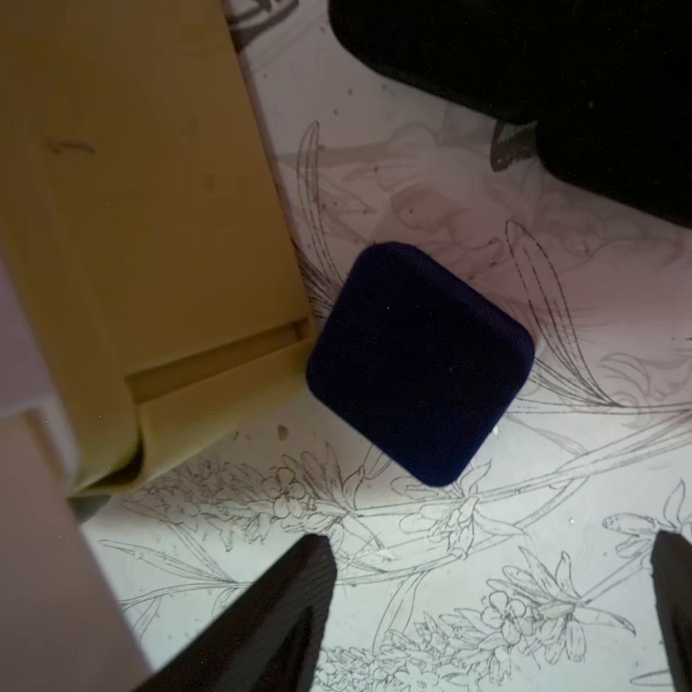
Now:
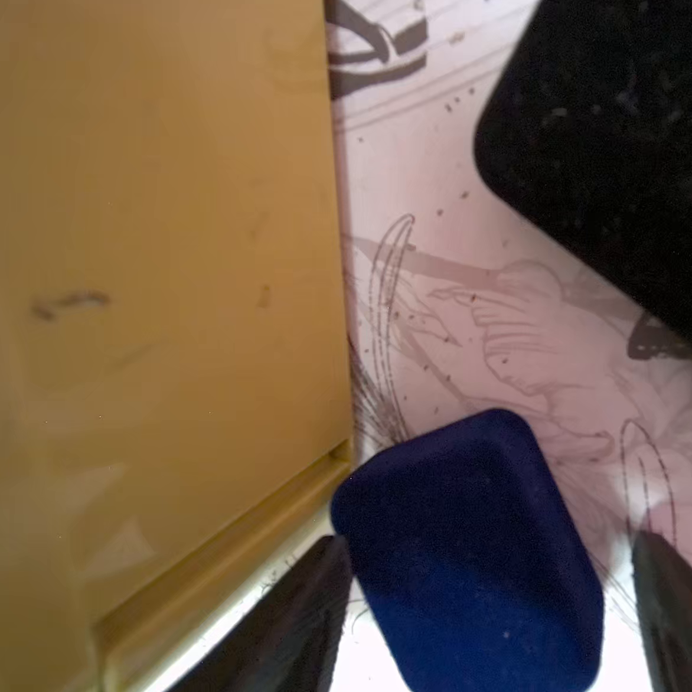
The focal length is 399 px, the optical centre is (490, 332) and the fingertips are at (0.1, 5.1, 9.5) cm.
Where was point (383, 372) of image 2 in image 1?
[325, 259]
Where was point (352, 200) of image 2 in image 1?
[269, 126]
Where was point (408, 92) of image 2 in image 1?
[291, 28]
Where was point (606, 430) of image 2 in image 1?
[495, 235]
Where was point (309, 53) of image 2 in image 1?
[211, 20]
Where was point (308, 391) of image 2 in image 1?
[263, 267]
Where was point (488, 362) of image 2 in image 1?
[399, 217]
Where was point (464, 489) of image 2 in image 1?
[392, 291]
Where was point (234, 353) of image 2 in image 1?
[195, 219]
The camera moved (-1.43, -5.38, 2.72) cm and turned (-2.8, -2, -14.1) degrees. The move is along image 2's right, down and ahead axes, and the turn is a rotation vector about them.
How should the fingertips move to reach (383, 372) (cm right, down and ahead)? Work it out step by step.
Match in image 1: (325, 259)
Lens distortion: small
Without the rotation = (325, 259) rotated by (2.8, 2, 14.1) degrees = (364, 203)
Shift in y = 203 - 372 = -169 px
Pixels from centre = 203 - 332 = -129 px
Depth = (focal length * move down - pixels from centre * move ahead) / shift = (399 * (-5.38) - (-129) * 2.72) / (-169) = (-2146.62 - (-350.88)) / (-169) = -1795.74 / (-169) = 10.6 cm
Right of the camera = (x - centre x) * depth / focal length = (383 - 490) * 10.6 / 399 = -2.8 cm
Down from the camera = (y - centre y) * depth / focal length = (372 - 332) * 10.6 / 399 = 1.1 cm
Offset = (right, down, depth) - fingertips = (-2.8, 1.1, 10.6) - (0.1, 5.1, 9.5) = (-2.9, -4.0, 1.1) cm
Between the fingers? no
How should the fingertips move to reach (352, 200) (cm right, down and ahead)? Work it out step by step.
Match in image 1: (269, 126)
Lens distortion: small
Without the rotation = (269, 126) rotated by (2.8, 2, 14.1) degrees = (340, 57)
Shift in y = 57 - 200 = -143 px
Pixels from centre = 57 - 332 = -275 px
Depth = (focal length * move down - pixels from centre * move ahead) / shift = (399 * (-5.38) - (-275) * 2.72) / (-143) = (-2146.62 - (-748)) / (-143) = -1398.62 / (-143) = 9.8 cm
Right of the camera: about -3.4 cm
Down from the camera: about -3.0 cm
Offset = (right, down, depth) - fingertips = (-3.4, -3.0, 9.8) - (0.1, 5.1, 9.5) = (-3.5, -8.1, 0.3) cm
Between the fingers? no
